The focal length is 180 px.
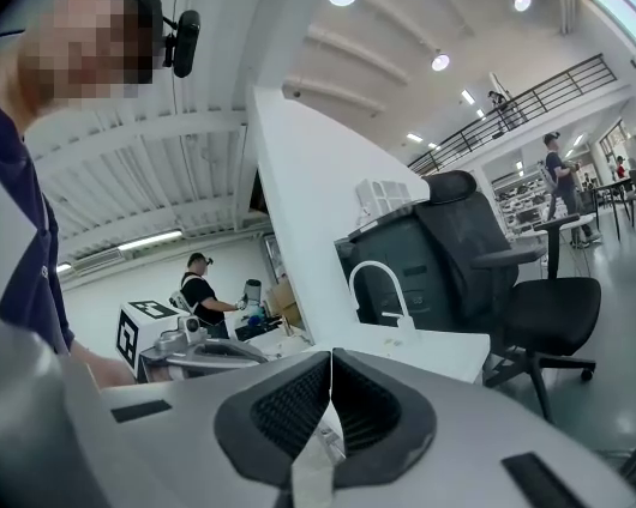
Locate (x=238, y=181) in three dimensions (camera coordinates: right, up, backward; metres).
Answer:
(-1.083, 0.981, -2.292)

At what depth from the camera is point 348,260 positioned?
1.431 m

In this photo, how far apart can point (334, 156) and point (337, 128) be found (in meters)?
0.733

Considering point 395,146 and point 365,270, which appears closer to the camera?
point 365,270

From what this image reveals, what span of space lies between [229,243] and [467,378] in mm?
4378

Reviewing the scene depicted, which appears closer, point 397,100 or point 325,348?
point 325,348

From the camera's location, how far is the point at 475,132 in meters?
3.484

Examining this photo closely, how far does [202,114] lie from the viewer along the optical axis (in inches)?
52.02

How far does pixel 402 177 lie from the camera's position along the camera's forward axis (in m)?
3.005

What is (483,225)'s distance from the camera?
2.279 feet

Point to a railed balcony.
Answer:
[534, 91]

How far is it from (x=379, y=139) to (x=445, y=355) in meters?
6.596

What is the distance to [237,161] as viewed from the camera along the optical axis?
193.7 cm

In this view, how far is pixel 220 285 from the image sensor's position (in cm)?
363.6

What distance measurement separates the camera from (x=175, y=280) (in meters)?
3.320

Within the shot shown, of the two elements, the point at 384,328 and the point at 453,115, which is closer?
the point at 384,328

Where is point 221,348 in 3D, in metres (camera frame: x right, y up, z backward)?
(-0.118, -0.111, -0.191)

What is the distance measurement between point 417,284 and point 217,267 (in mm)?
3947
